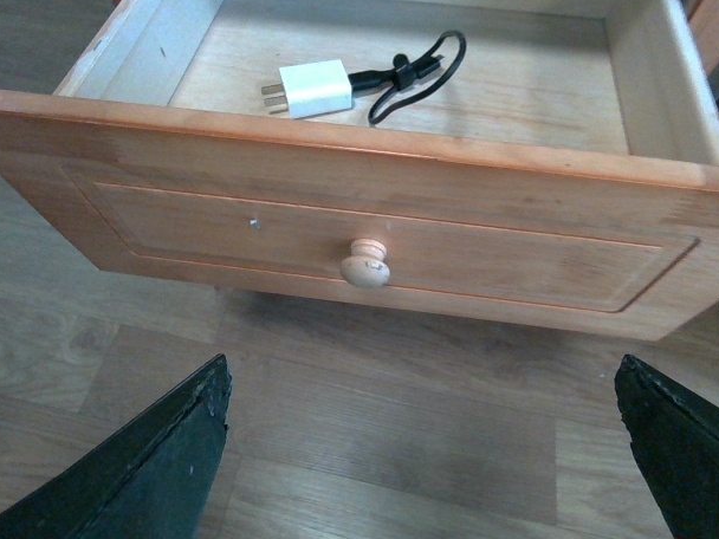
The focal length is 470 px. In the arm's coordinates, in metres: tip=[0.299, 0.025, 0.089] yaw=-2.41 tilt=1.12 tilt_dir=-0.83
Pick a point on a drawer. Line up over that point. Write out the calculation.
Drawer: at (352, 225)
Where the gripper would land: (388, 532)
Gap right in the image ≈ -0.020 m
Gap up in the image ≈ 0.102 m
Image right, in the arm's axes = (cos(yaw), sin(yaw)) = (cos(-2.41), sin(-2.41)) = (-0.744, -0.668)
Image up, in the arm's axes = (-sin(yaw), cos(yaw)) = (0.668, -0.744)
Move = gap right * image right + gap up * image up = -0.020 * (-0.744, -0.668) + 0.102 * (0.668, -0.744) = (0.083, -0.063) m
Goal = tip + move = (0.299, 0.025) + (0.083, -0.063) = (0.382, -0.038) m
Distance to move = sqrt(0.083^2 + (-0.063)^2) = 0.104 m
Lined up before the move (within 0.02 m)? 0.104 >= 0.02, so no
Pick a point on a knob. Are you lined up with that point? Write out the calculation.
Knob: at (366, 266)
Where the gripper would land: (388, 532)
Gap right in the image ≈ -0.015 m
Gap up in the image ≈ 0.086 m
Image right, in the arm's axes = (cos(yaw), sin(yaw)) = (cos(-2.41), sin(-2.41)) = (-0.744, -0.668)
Image up, in the arm's axes = (-sin(yaw), cos(yaw)) = (0.668, -0.744)
Move = gap right * image right + gap up * image up = -0.015 * (-0.744, -0.668) + 0.086 * (0.668, -0.744) = (0.069, -0.054) m
Goal = tip + move = (0.299, 0.025) + (0.069, -0.054) = (0.368, -0.029) m
Distance to move = sqrt(0.069^2 + (-0.054)^2) = 0.088 m
Lined up (within 0.02 m)? 0.088 >= 0.02, so no
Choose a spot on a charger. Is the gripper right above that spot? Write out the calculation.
Charger: at (317, 88)
Where the gripper would land: (388, 532)
Gap right in the image ≈ -0.051 m
Gap up in the image ≈ 0.241 m
Image right, in the arm's axes = (cos(yaw), sin(yaw)) = (cos(-2.41), sin(-2.41)) = (-0.744, -0.668)
Image up, in the arm's axes = (-sin(yaw), cos(yaw)) = (0.668, -0.744)
Move = gap right * image right + gap up * image up = -0.051 * (-0.744, -0.668) + 0.241 * (0.668, -0.744) = (0.199, -0.145) m
Goal = tip + move = (0.299, 0.025) + (0.199, -0.145) = (0.498, -0.120) m
Distance to move = sqrt(0.199^2 + (-0.145)^2) = 0.246 m
Lined up (within 0.02 m)? 0.246 >= 0.02, so no
